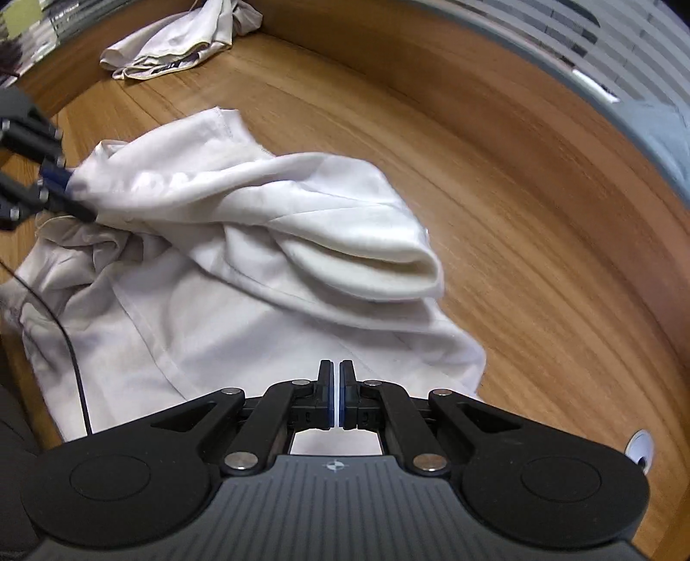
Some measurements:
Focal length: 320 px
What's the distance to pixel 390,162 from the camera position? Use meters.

0.309 meters

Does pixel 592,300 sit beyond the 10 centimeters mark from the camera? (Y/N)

Y

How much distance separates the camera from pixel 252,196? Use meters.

0.210 meters

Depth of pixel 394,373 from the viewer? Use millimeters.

224 millimeters

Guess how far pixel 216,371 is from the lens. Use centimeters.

21.4 centimeters

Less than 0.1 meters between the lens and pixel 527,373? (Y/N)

N

